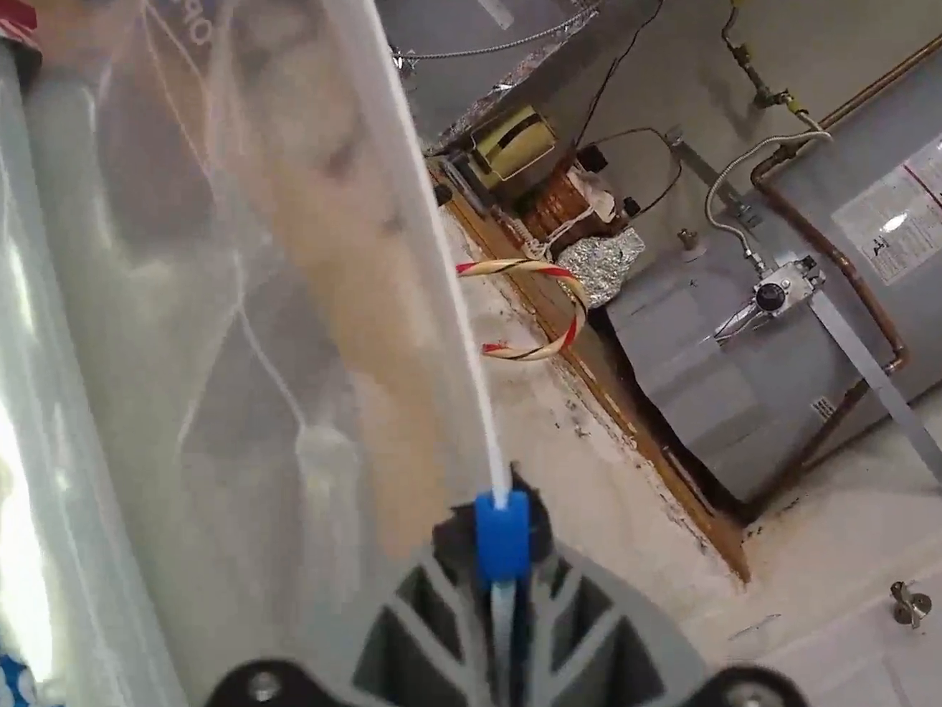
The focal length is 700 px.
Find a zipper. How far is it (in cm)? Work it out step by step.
Position in the image: (503, 535)
Edges: (501, 494), (506, 582)
Apparent span = sqrt((506 - 501)^2 + (582 - 494)^2) = 88 px
True span: about 1.4 cm
Depth = focal length * true span / apparent span = 700 * 1.4 / 88 = 11.1 cm
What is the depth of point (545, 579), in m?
0.101
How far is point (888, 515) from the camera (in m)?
1.378
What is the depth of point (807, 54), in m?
1.751
